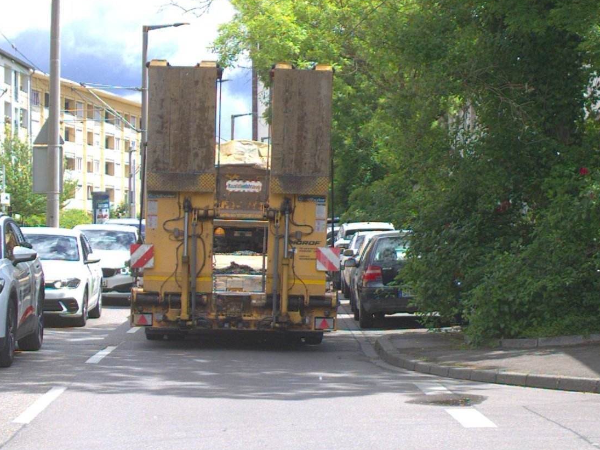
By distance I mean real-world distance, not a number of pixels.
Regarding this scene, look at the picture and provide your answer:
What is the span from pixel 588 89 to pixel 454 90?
1626 mm

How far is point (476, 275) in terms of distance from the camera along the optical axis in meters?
23.1

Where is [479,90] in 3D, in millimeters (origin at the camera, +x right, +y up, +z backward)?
(2135, 1591, -22361)

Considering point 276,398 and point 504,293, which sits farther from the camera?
point 504,293

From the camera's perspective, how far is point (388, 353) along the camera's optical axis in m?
24.0

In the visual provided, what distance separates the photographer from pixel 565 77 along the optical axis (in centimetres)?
2263

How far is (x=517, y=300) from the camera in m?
21.4

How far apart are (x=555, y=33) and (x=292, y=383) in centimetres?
529

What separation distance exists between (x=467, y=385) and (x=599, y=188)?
3.96 meters

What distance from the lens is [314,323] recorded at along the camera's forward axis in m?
22.6

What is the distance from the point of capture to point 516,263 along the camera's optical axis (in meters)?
22.2

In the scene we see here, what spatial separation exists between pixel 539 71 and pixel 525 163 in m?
1.18

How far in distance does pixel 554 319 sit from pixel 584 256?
2.56 feet

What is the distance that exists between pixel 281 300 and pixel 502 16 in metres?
4.39

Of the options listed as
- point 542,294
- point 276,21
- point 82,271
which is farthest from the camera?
point 276,21

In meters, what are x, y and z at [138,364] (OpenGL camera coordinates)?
(-1.82, -1.56, -21.14)

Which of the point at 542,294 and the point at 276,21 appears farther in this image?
the point at 276,21

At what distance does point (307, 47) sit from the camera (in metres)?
47.3

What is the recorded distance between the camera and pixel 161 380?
18.9m

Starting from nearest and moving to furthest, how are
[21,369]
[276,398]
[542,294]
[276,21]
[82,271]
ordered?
[276,398] → [21,369] → [542,294] → [82,271] → [276,21]

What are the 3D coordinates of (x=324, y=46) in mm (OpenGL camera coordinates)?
(630, 4628, -48933)

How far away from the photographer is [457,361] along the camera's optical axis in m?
20.6

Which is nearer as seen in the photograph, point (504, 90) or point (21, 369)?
point (21, 369)
